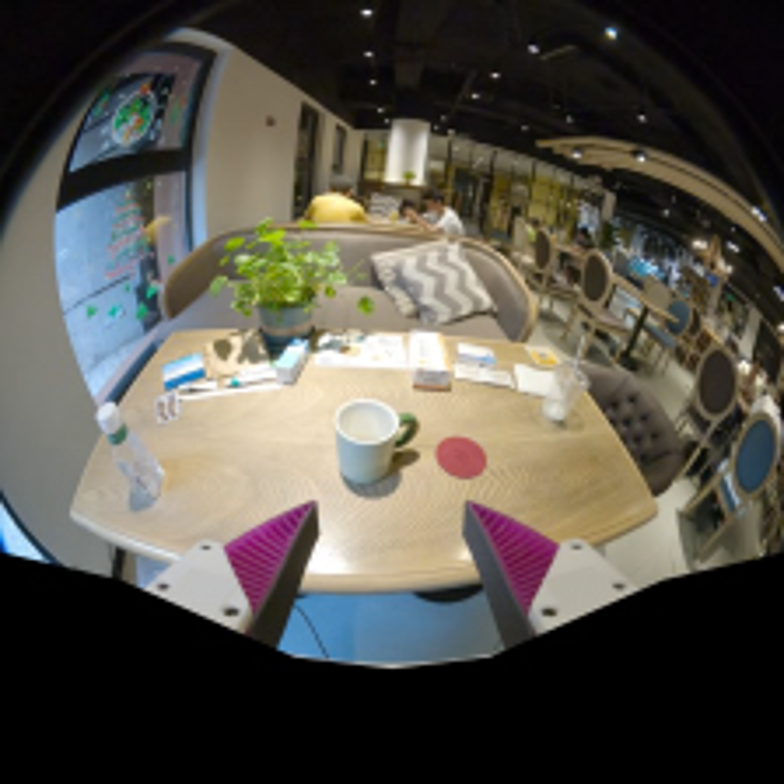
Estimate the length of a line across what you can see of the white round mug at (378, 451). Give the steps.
Actual size ≈ 10.6 cm
Opposite edges: (378, 404), (378, 477)
Size in the image = 477 - 404 = 73 px
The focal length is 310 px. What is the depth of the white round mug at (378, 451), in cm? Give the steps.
Depth = focal length × actual size / size in the image = 310 × 10.6 / 73 = 45.0 cm
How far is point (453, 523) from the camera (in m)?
0.402
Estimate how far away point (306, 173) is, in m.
3.399
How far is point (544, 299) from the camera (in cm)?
373.1
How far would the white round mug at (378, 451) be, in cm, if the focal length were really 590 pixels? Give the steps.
Depth = focal length × actual size / size in the image = 590 × 10.6 / 73 = 85.7 cm
